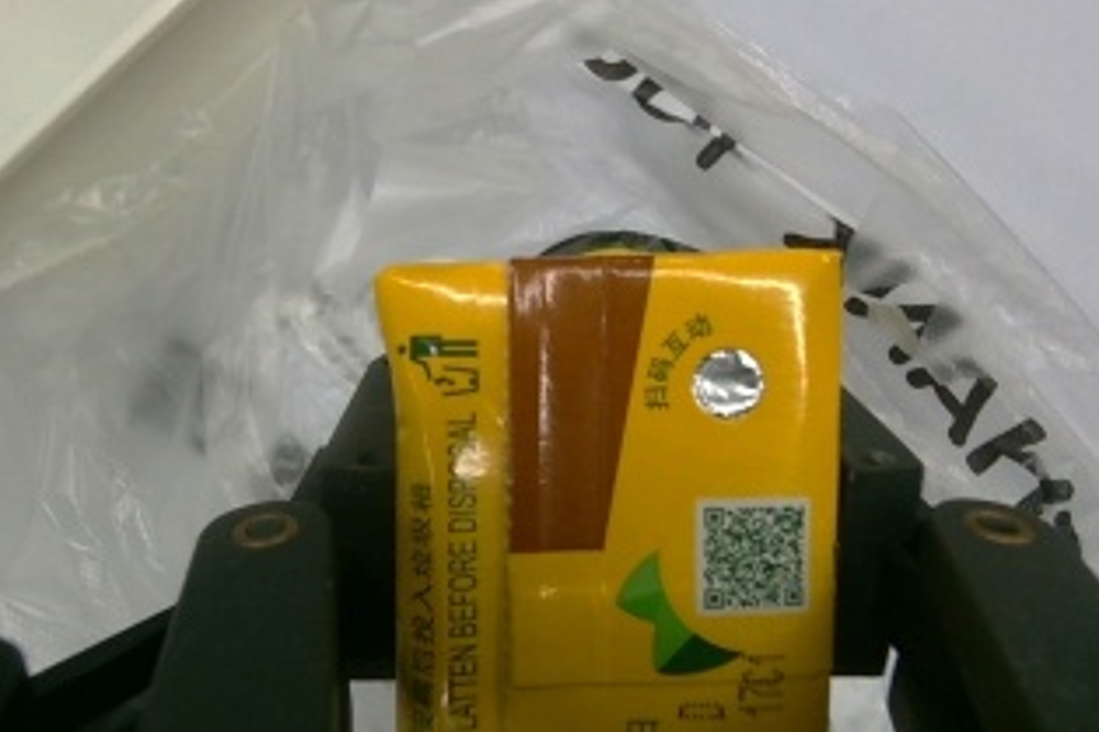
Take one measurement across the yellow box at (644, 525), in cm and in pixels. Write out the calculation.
Actual span ≈ 4.3 cm
Edges: (400, 525), (834, 525)
Span in the image = 834 − 400 = 434 px
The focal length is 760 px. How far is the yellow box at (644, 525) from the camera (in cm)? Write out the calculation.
Depth = focal length × actual span / span in the image = 760 × 4.3 / 434 = 7.5 cm
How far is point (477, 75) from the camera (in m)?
0.189
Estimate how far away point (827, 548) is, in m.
0.075
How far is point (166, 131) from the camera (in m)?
0.197
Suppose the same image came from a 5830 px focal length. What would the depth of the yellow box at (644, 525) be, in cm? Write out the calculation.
Depth = focal length × actual span / span in the image = 5830 × 4.3 / 434 = 57.8 cm
